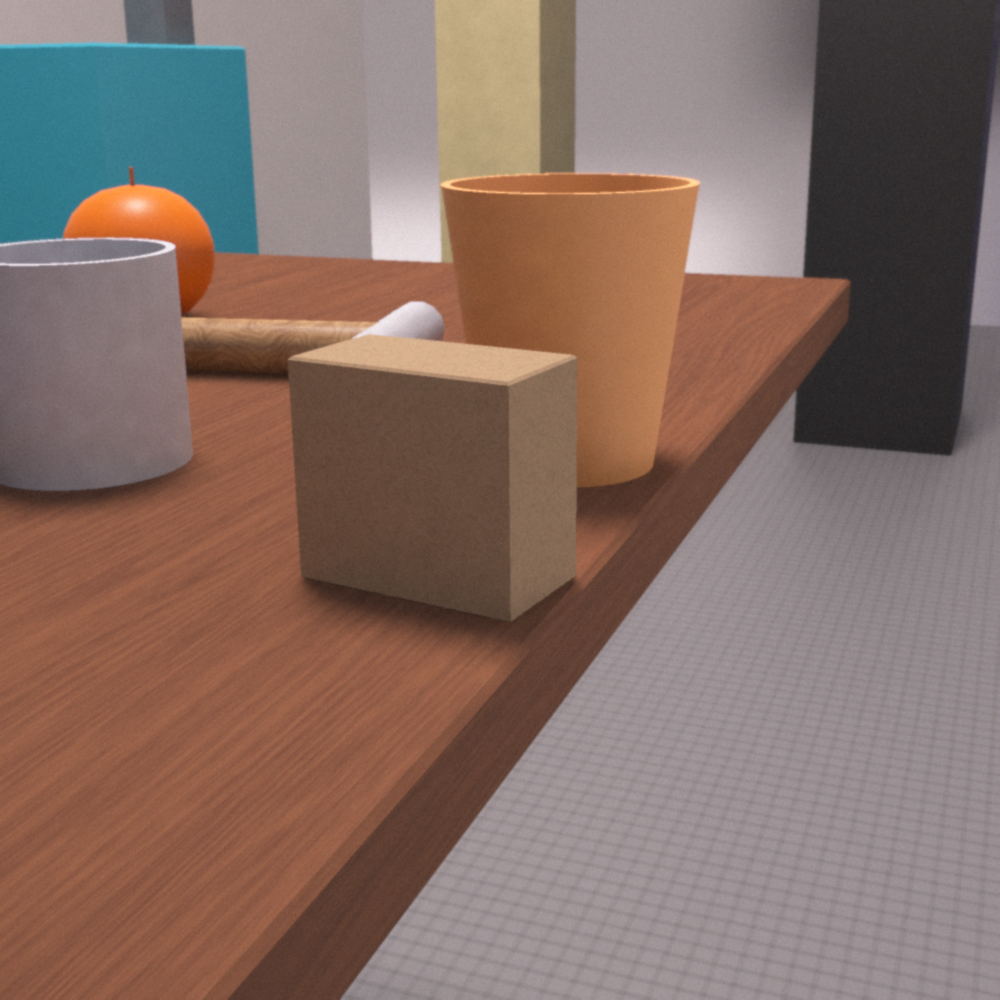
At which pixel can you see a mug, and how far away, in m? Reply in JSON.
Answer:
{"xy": [91, 364], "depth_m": 0.438}

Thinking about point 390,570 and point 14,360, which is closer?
point 390,570

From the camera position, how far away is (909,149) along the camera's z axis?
9.511 ft

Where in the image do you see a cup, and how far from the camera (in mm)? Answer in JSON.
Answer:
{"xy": [580, 292], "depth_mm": 416}

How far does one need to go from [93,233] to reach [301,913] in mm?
553

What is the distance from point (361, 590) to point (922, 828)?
1.372m

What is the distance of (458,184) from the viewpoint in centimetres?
45.7

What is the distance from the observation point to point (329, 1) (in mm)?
5525

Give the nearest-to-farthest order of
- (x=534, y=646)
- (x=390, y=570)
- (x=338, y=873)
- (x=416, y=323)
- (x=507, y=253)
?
(x=338, y=873), (x=534, y=646), (x=390, y=570), (x=507, y=253), (x=416, y=323)

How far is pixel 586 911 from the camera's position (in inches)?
55.82

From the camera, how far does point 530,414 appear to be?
1.077ft

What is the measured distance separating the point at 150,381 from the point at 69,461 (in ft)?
0.126

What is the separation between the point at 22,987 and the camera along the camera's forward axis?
0.204m

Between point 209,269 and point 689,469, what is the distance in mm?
369

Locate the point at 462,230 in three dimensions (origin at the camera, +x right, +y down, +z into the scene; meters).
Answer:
(-0.012, -0.088, 0.428)

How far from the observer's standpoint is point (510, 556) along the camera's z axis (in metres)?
0.330

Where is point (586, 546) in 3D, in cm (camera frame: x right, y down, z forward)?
(2.6, 1.4, 39.0)

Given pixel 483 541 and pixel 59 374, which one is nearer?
pixel 483 541

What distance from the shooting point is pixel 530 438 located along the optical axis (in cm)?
33.0
